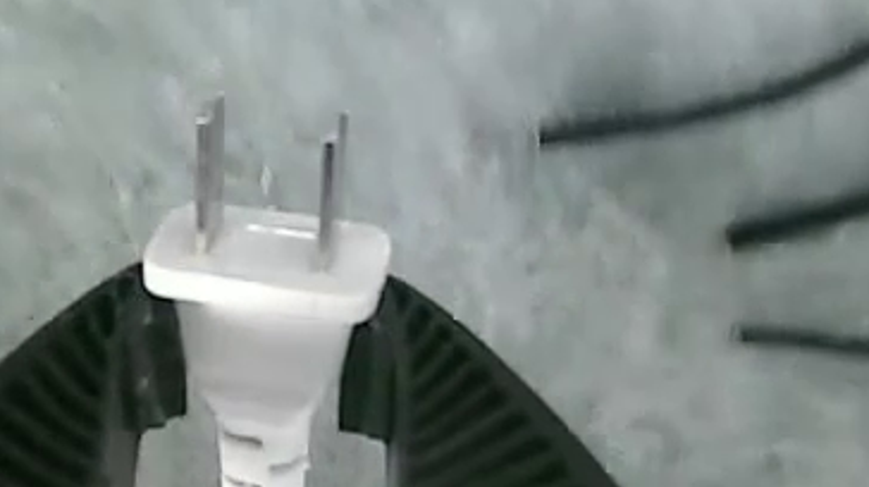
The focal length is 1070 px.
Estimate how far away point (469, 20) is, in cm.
20.3
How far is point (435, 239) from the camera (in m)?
0.226
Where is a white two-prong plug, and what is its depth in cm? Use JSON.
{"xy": [270, 285], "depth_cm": 11.8}
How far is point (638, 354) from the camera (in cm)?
23.8
